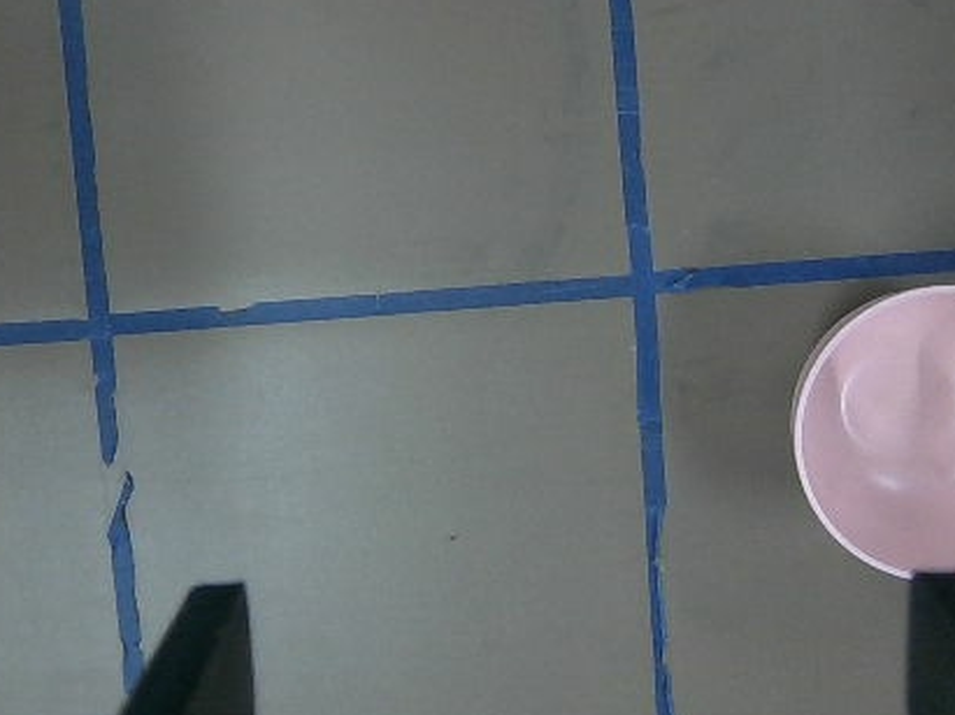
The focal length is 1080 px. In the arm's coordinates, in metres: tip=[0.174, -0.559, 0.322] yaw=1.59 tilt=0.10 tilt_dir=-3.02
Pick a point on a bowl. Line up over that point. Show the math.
Bowl: at (944, 414)
Going straight down, the gripper lands at: (535, 342)
Error right in the image ≈ 0.180 m
Error up in the image ≈ -0.035 m
Image right, in the arm's axes = (cos(yaw), sin(yaw)) = (cos(1.59), sin(1.59)) = (-0.019, 1.000)
Image up, in the arm's axes = (-sin(yaw), cos(yaw)) = (-1.000, -0.019)
Move = error right × image right + error up × image up = 0.180 × (-0.019, 1.000) + (-0.035) × (-1.000, -0.019) = (0.032, 0.181) m
Target = tip + move = (0.174, -0.559) + (0.032, 0.181) = (0.206, -0.378) m
Length of the move = √(0.032² + 0.181²) = 0.184 m
Lined up before moving (within 0.02 m)? 0.184 ≥ 0.02, so no
